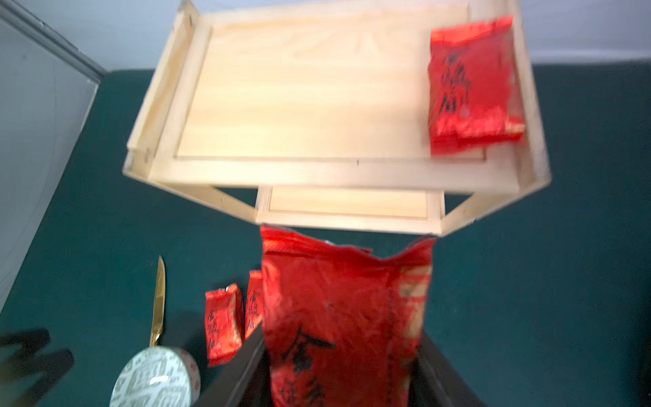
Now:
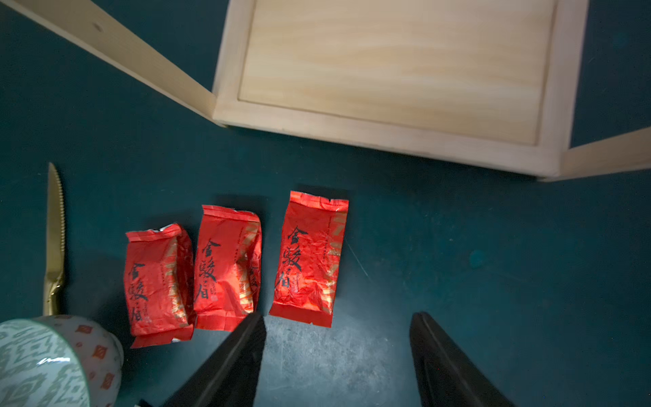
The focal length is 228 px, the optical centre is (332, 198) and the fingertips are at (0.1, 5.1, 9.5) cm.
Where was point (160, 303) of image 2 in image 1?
[226, 334]
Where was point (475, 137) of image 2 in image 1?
[395, 217]
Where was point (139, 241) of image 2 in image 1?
[212, 297]
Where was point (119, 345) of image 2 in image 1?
[197, 369]
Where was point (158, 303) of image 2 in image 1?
[225, 334]
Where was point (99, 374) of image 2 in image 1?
[193, 380]
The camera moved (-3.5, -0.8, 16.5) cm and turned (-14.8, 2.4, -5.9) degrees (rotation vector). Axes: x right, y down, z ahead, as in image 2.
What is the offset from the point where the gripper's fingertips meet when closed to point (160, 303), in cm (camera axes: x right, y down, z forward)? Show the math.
Match in image 1: (226, 334)
Lens distortion: small
Corrected for the turn = (226, 334) rotated by (14.8, -2.4, 5.9) degrees = (216, 255)
Parallax in x = 216 − 160 = 56 px
Pixels from centre = 216 − 332 = -116 px
Depth = (focal length × move right − pixels from centre × move ahead) / parallax = (228 × (-3.5) − (-116) × 16.5) / 56 = (-798 − (-1914)) / 56 = 1116 / 56 = 19.9 cm
Right of the camera ≈ -15.1 cm
Down from the camera ≈ 8.6 cm
Offset = (right, down, depth) − fingertips = (-15.1, 8.6, 19.9) − (0.1, 5.1, 9.5) = (-15.2, 3.5, 10.4) cm
Is that point where the fingertips would close? no
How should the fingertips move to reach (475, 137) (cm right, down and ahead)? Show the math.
Match in image 1: (395, 217)
Lens distortion: small
Corrected for the turn = (395, 217) rotated by (14.8, -2.4, 5.9) degrees = (386, 164)
Parallax in x = 386 − 475 = -89 px
Pixels from centre = 386 − 332 = 54 px
Depth = (focal length × move right − pixels from centre × move ahead) / parallax = (228 × (-3.5) − 54 × 16.5) / (-89) = (-798 − 891) / (-89) = -1689 / (-89) = 19.0 cm
Right of the camera ≈ 11.9 cm
Down from the camera ≈ -4.7 cm
Offset = (right, down, depth) − fingertips = (11.9, -4.7, 19.0) − (0.1, 5.1, 9.5) = (11.8, -9.8, 9.5) cm
Is that point where the fingertips would close? no
